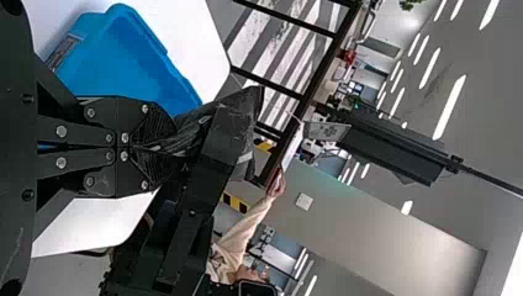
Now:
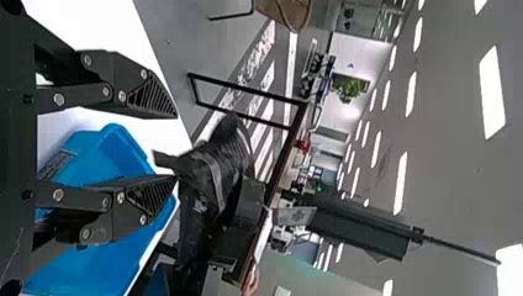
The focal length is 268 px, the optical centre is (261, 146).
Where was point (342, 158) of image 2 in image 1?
[387, 76]
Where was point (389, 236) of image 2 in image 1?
[422, 161]
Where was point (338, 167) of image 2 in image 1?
[381, 85]
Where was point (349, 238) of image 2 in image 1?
[379, 158]
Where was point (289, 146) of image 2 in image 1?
[331, 56]
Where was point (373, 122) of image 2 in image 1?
[433, 37]
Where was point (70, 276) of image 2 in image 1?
hidden
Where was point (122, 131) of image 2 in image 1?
[134, 15]
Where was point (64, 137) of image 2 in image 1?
[70, 20]
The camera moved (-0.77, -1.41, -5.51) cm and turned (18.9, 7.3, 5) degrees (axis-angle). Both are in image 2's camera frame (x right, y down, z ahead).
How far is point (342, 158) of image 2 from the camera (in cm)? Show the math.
Same point in image 1: (387, 76)
Lens distortion: small
With the camera's turn undone = (387, 76) rotated by (-18.9, -7.3, -5) degrees = (342, 159)
Parallax in y = 159 - 158 = 1 px, too small to triangulate
Depth ≈ 804.6 cm
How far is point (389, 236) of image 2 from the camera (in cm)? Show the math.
Same point in image 1: (422, 161)
Lens distortion: small
With the camera's turn undone = (422, 161) rotated by (-18.9, -7.3, -5) degrees = (392, 237)
Parallax in x = 392 - 389 = 3 px, too small to triangulate
Depth ≈ 183.5 cm
